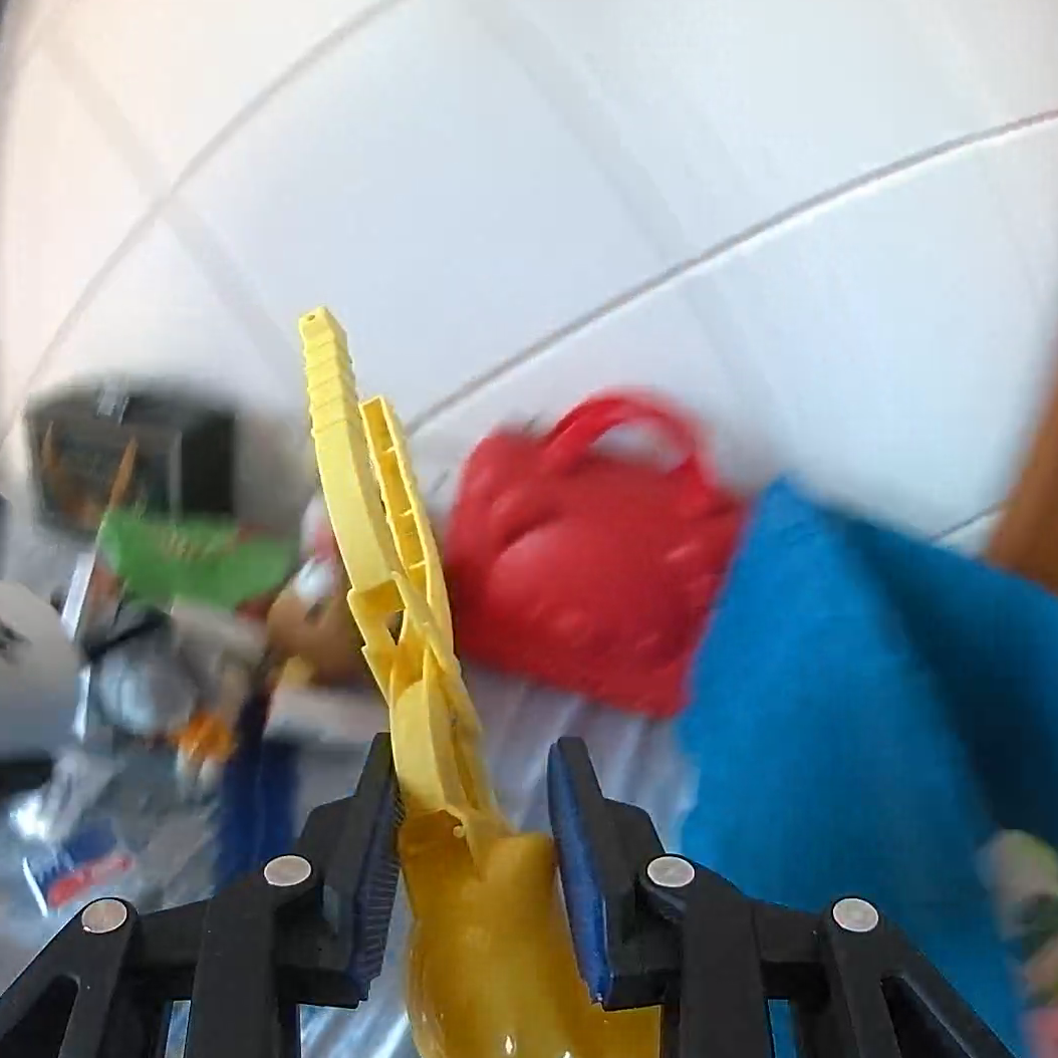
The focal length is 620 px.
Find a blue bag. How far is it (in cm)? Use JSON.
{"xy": [945, 760], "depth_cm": 18.3}
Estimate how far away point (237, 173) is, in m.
0.521
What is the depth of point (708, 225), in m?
0.488
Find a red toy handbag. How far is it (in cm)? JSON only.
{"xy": [593, 569], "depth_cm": 51.5}
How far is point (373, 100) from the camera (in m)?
0.469
